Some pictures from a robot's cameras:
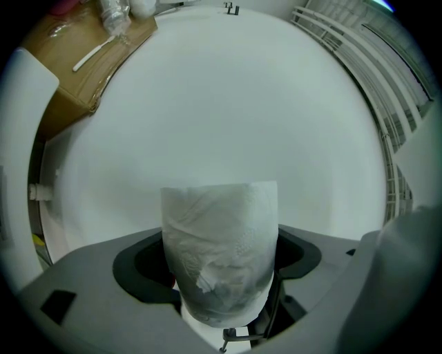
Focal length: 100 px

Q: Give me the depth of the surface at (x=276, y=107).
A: About 16.4 centimeters
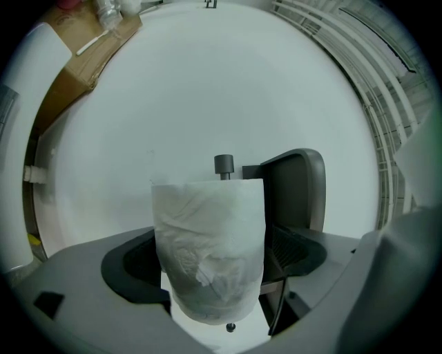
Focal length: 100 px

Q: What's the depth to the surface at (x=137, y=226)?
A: About 13.3 centimeters
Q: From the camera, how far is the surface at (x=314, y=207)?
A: About 7.1 centimeters
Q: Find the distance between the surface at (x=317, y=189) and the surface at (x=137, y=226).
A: About 23.7 centimeters
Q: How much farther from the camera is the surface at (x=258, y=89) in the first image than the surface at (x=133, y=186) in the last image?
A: 3.2 centimeters
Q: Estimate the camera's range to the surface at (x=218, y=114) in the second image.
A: About 15.7 centimeters
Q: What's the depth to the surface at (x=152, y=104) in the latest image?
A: About 14.2 centimeters
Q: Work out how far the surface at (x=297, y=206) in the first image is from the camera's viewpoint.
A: About 15.0 centimeters
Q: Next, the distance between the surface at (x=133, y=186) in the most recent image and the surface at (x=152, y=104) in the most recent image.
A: About 14.2 centimeters
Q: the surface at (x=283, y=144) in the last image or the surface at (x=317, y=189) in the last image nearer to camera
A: The surface at (x=317, y=189) in the last image
